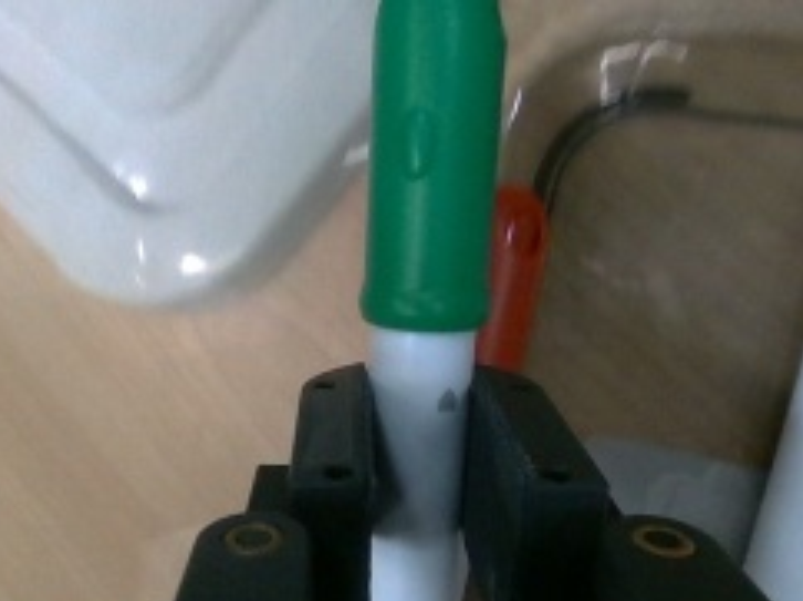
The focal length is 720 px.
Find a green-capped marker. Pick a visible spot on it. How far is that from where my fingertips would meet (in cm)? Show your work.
Where the fingertips would meet: at (400, 439), depth ≈ 11.2 cm
Green-capped marker: at (439, 41), depth ≈ 8.5 cm
Forward = object depth - fingertip depth = 8.5 - 11.2 = -2.7 cm
Right of the fingertips ≈ 0.3 cm
Down from the fingertips ≈ -4.9 cm
Straight-line distance = √(forward² + right² + down²) = √((-2.7)² + 0.3² + (-4.9)²) = 5.6 cm
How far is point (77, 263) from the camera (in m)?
0.170
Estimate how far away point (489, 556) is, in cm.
8.5
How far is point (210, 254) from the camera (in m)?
0.158
